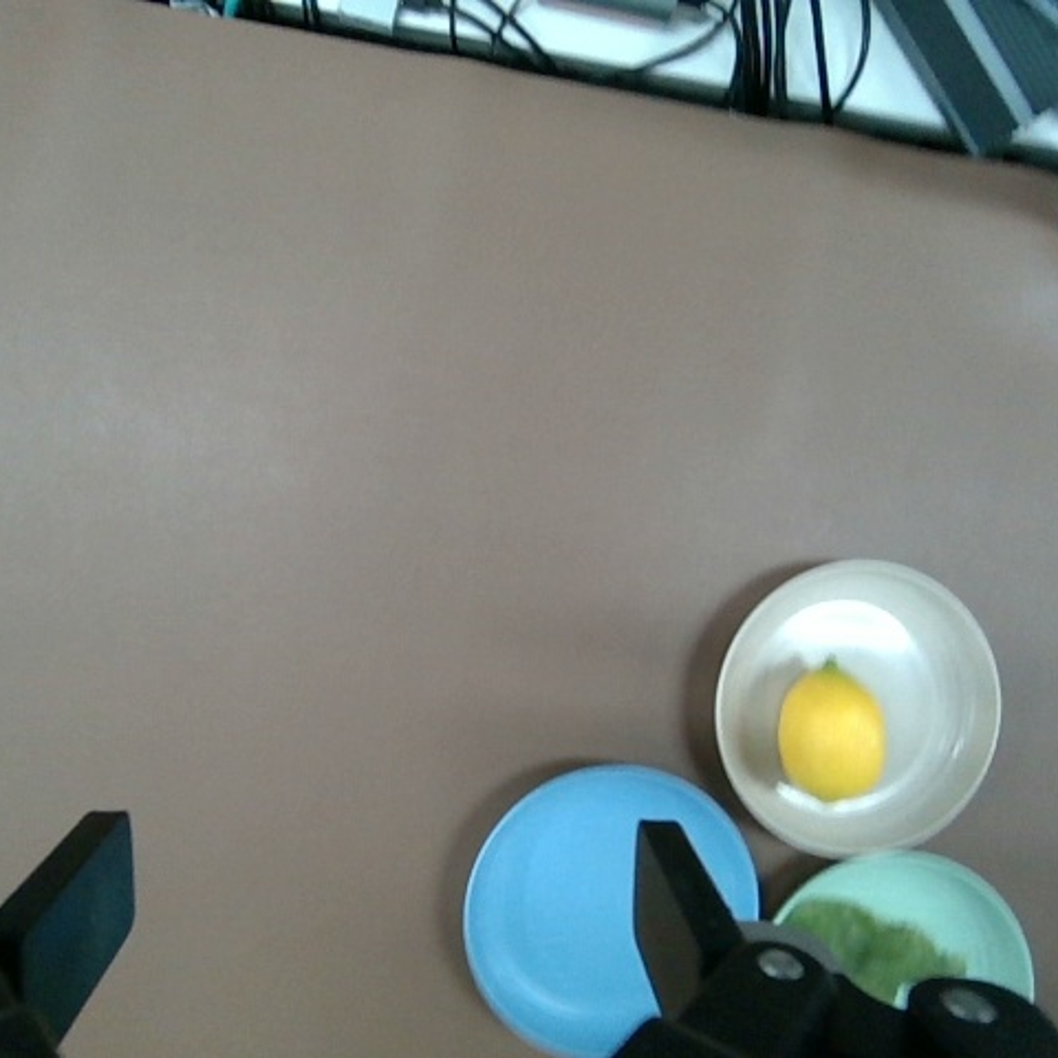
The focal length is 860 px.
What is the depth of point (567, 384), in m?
0.576
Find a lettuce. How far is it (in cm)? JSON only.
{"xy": [884, 946], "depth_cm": 58.1}
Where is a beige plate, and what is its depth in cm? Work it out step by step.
Location: (944, 664)
Endpoints: (834, 563), (880, 848)
Size in pixels = sqrt((880 - 834)^2 + (848 - 563)^2) = 289 px
True size: about 19.7 cm
Distance = focal length * true size / size in pixels = 860 * 19.7 / 289 = 58.6 cm
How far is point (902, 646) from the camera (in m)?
0.581
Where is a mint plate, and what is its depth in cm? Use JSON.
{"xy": [973, 900], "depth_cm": 57.9}
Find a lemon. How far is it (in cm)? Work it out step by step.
Location: (829, 735)
Endpoints: (830, 660), (830, 803)
Size in pixels = 803 - 660 = 143 px
True size: about 9.2 cm
Distance = focal length * true size / size in pixels = 860 * 9.2 / 143 = 55.3 cm
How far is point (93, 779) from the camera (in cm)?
56.4
